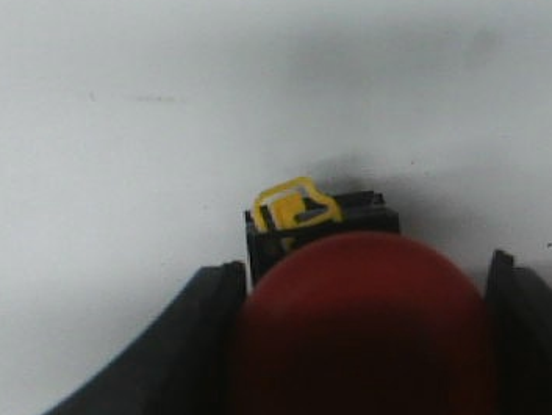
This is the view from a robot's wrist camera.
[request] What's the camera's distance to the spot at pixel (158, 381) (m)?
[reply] 0.088 m.
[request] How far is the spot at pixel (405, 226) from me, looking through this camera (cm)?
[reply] 19.3 cm.
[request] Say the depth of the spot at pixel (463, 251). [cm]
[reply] 19.2 cm.
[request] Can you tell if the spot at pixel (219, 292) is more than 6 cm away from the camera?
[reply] Yes.
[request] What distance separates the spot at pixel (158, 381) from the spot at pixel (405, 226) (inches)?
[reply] 4.5 in.
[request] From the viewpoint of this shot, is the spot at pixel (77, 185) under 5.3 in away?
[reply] No.
